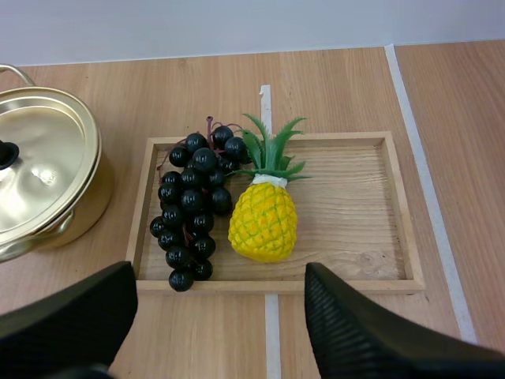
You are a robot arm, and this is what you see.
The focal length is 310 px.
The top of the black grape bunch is 0.069 m above the table.
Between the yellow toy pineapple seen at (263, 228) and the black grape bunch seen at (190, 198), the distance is 0.070 m.
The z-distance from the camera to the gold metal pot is 0.266 m.
